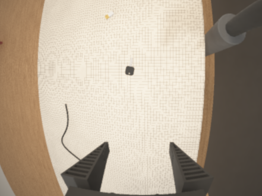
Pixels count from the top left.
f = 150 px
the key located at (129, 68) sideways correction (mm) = left: 36
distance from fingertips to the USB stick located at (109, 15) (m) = 0.38
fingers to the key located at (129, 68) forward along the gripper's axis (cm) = 26
